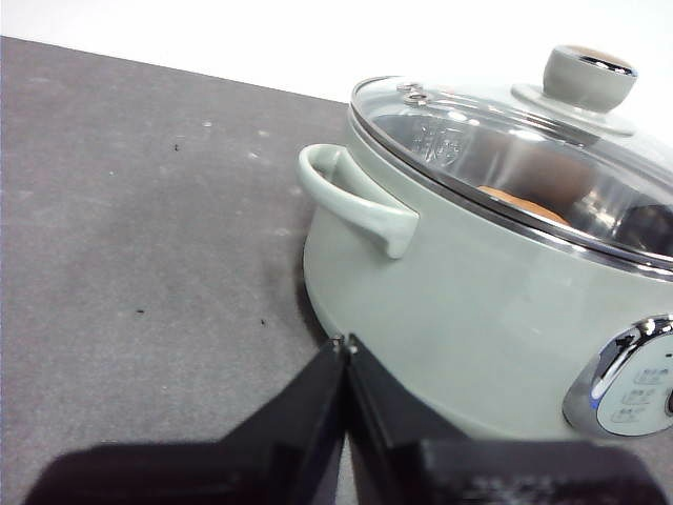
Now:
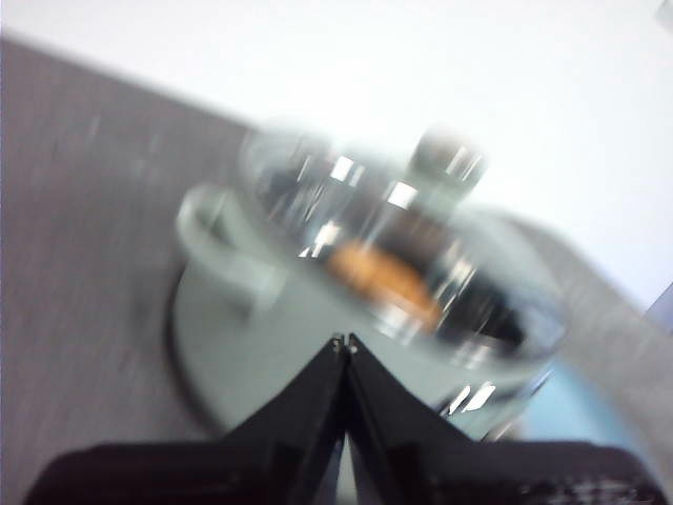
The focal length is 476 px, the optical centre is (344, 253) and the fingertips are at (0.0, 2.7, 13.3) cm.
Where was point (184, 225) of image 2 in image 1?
[302, 174]
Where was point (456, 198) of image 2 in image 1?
[602, 118]
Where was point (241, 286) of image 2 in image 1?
[372, 227]
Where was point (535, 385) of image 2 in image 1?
out of view
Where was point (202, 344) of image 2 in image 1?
[337, 294]
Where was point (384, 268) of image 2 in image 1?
[524, 203]
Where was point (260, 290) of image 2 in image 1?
[393, 231]
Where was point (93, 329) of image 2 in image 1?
[230, 298]
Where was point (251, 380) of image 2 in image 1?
[395, 326]
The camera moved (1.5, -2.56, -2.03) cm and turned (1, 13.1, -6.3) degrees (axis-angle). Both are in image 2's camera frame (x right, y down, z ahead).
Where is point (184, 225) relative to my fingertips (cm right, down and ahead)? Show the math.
In image 1: (302, 174)
Lens distortion: small
Corrected for the turn = (302, 174) rotated by (-1, -13.1, 6.3) degrees = (198, 169)
Disparity in y = 169 − 225 = -56 px
Pixels from centre = 169 − 253 = -84 px
Depth = (focal length × move down − pixels from centre × move ahead) ÷ disparity = (476 × (-2.56) − (-84) × (-2.03)) ÷ (-56) = (-1218.56 − 170.52) ÷ (-56) = -1389.08 ÷ (-56) = 24.8 cm
Right of the camera = (x − centre x) × depth ÷ focal length = (184 − 344) × 24.8 ÷ 476 = -8.3 cm
Down from the camera = (y − centre y) × depth ÷ focal length = (225 − 253) × 24.8 ÷ 476 = -1.5 cm
From the fingertips = (right, down, depth) − fingertips = (-8.3, -1.5, 24.8) − (0.0, 2.7, 13.3) = (-8.3, -4.2, 11.5) cm
If I closed now, would that point be between the fingertips? no
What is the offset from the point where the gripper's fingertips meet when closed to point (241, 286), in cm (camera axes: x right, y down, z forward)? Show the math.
In image 1: (372, 227)
Lens distortion: small
Corrected for the turn = (372, 227) rotated by (-1, -13.1, 6.3) degrees = (265, 232)
Disparity in y = 232 − 286 = -54 px
Pixels from centre = 232 − 253 = -21 px
Depth = (focal length × move down − pixels from centre × move ahead) ÷ disparity = (476 × (-2.56) − (-21) × (-2.03)) ÷ (-54) = (-1218.56 − 42.63) ÷ (-54) = -1261.19 ÷ (-54) = 23.4 cm
Right of the camera = (x − centre x) × depth ÷ focal length = (241 − 344) × 23.4 ÷ 476 = -5.1 cm
Down from the camera = (y − centre y) × depth ÷ focal length = (286 − 253) × 23.4 ÷ 476 = 1.6 cm
From the fingertips = (right, down, depth) − fingertips = (-5.1, 1.6, 23.4) − (0.0, 2.7, 13.3) = (-5.1, -1.1, 10.1) cm
If I closed now, would that point be between the fingertips? no
